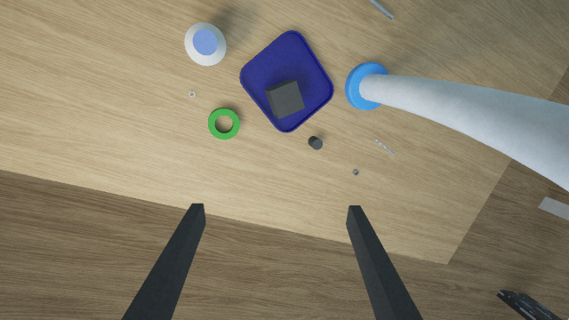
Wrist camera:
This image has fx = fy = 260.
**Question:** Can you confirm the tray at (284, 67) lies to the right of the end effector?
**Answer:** yes

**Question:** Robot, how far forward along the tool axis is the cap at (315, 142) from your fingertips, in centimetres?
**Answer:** Along where the gripper points, the separation between its tips and the cap at (315, 142) is 33 centimetres.

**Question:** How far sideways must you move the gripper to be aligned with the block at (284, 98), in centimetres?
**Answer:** To be in line with the block at (284, 98), the fingertips should slide 1 centimetre right.

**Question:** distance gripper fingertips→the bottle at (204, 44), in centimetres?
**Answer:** The gap between the jaw tips and the bottle at (204, 44) is about 26 centimetres.

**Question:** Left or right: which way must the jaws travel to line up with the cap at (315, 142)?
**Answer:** To reach the cap at (315, 142), the hand has to go right.

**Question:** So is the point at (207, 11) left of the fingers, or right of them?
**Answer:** With the gripper as reference, the point at (207, 11) sits to the left.

